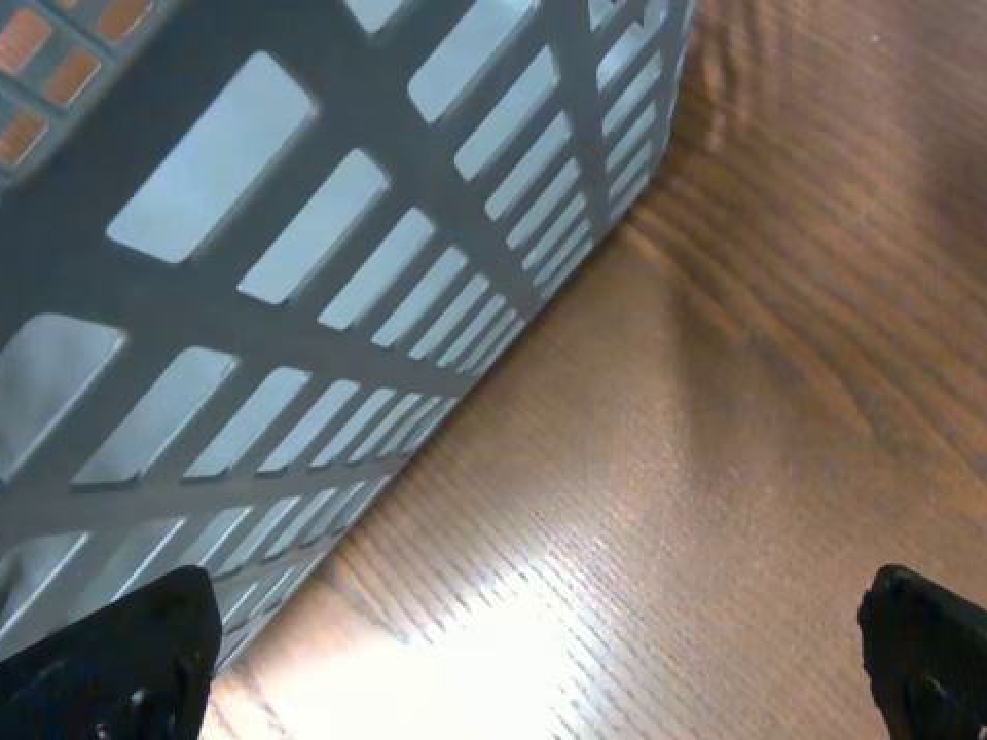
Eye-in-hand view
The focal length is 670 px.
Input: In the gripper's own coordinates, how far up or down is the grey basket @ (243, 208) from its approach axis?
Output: Up 0.055 m.
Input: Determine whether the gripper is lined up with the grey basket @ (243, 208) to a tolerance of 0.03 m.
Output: No.
